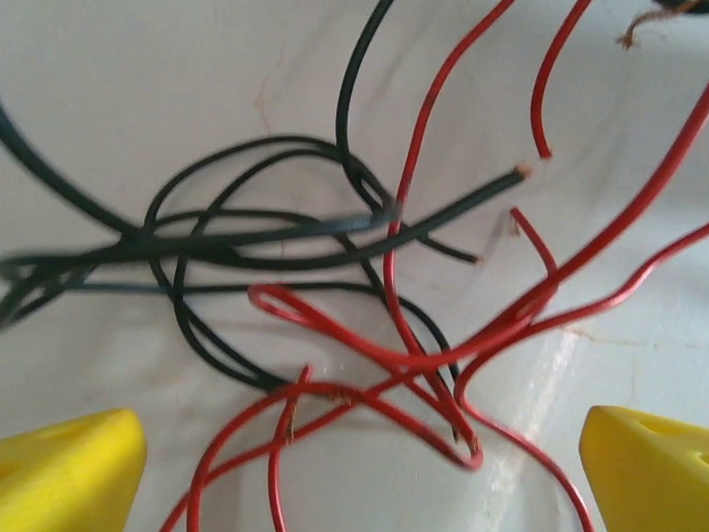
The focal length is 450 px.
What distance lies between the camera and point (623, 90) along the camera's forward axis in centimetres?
18.6

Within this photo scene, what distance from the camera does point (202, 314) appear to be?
15.2cm

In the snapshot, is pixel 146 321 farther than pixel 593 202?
No

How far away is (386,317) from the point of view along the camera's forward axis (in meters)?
0.16

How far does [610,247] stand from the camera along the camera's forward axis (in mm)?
169

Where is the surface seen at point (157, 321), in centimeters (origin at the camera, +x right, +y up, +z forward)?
(-6.7, -1.9, 15.0)

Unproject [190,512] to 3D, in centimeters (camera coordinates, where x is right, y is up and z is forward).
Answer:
(-5.0, -7.5, 13.5)

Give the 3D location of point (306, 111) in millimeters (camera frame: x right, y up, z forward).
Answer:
(-19, 60, 173)

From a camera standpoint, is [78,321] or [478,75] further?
[478,75]

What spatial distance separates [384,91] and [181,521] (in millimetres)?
167

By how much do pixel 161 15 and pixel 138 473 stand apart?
0.564 ft

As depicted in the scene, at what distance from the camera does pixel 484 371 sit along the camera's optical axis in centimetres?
15.4

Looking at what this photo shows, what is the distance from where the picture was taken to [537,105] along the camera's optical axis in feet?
0.59

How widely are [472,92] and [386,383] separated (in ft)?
0.39

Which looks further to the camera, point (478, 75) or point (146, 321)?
point (478, 75)

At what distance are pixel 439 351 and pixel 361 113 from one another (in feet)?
0.31

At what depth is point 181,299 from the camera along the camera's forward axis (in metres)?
0.15

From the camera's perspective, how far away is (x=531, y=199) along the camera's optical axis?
17.1cm

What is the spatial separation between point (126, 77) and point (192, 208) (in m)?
0.06

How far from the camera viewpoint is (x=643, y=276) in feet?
0.54
